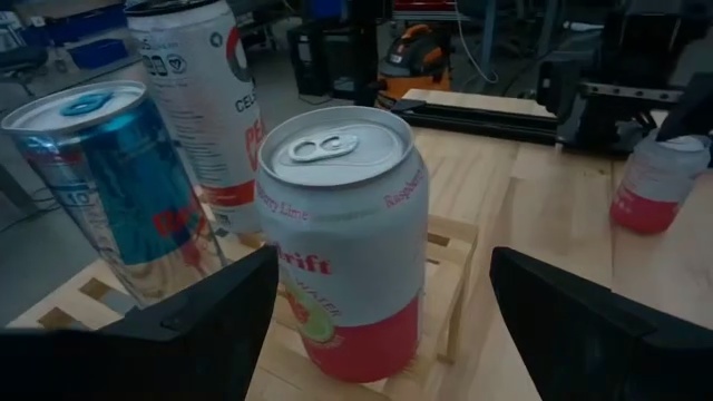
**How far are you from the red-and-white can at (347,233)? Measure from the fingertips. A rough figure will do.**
About 2 centimetres.

